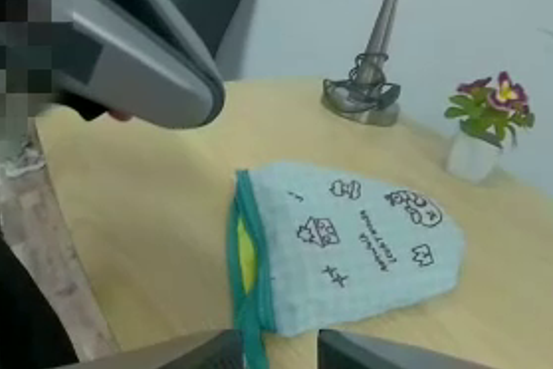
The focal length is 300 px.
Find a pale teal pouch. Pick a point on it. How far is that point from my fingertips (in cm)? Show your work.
Where the fingertips would meet: pixel (260, 324), depth ≈ 10.7 cm
Pale teal pouch: pixel (351, 246), depth ≈ 20.3 cm
Ahead = object depth − fingertip depth = 20.3 − 10.7 = 9.6 cm
Right of the fingertips ≈ 5.8 cm
Down from the fingertips ≈ -0.9 cm
Total distance = √(ahead² + right² + down²) = √(9.6² + 5.8² + (-0.9)²) = 11.3 cm
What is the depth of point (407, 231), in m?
0.21
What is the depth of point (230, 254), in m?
0.22
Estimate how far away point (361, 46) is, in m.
0.77
